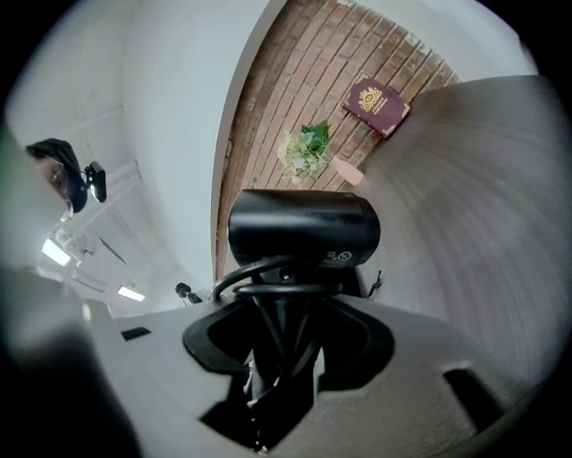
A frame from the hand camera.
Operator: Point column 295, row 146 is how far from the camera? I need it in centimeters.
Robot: 42.8 centimeters
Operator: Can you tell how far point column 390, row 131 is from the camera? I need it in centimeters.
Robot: 36.3 centimeters
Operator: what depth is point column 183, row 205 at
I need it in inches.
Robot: 44.3 inches
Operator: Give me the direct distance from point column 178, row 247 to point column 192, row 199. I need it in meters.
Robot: 1.900 meters
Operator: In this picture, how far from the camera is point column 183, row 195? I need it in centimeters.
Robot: 102.2 centimeters
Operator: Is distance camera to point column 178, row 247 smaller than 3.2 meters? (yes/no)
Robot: yes
